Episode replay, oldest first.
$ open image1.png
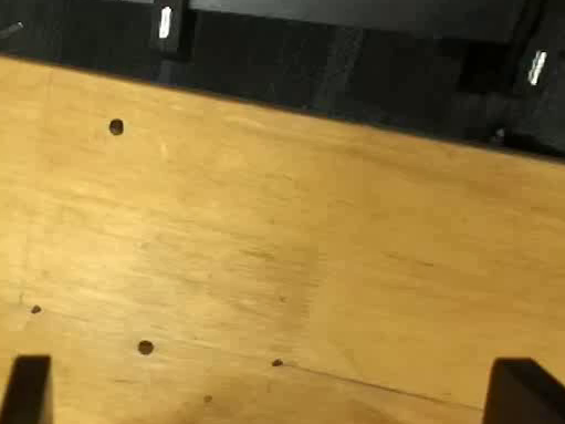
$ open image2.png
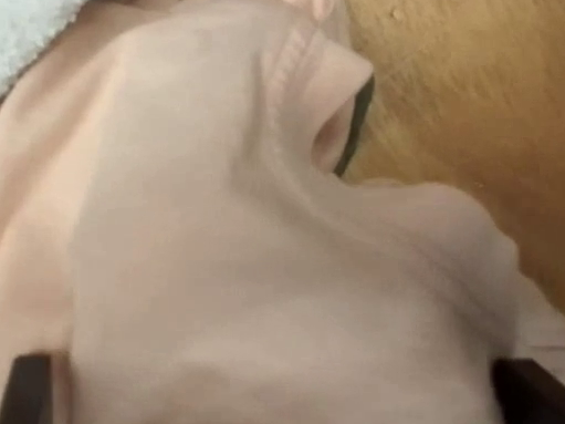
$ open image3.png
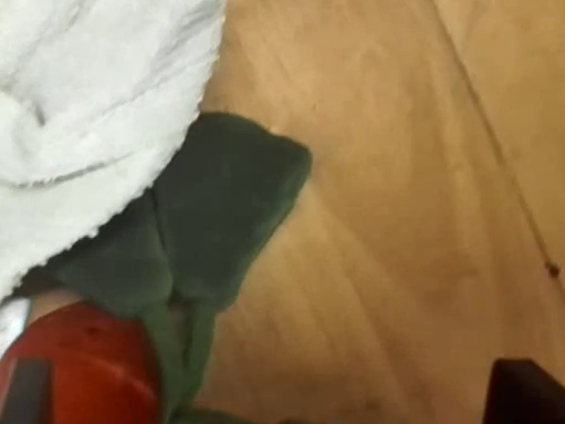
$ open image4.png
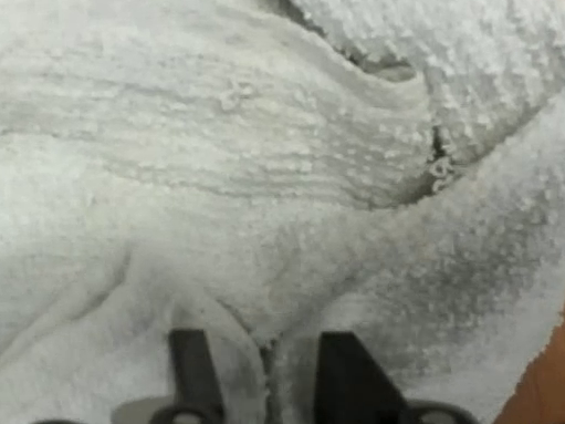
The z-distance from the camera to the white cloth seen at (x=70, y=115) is 0.6 feet.
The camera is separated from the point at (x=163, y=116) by 0.6 feet.
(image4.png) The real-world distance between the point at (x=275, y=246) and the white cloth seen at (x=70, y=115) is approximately 0.2 feet.
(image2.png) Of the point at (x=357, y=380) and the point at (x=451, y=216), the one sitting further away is the point at (x=451, y=216).
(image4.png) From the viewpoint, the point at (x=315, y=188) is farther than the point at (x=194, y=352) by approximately 0.1 feet.
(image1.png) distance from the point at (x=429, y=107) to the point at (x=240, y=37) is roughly 1.0 feet
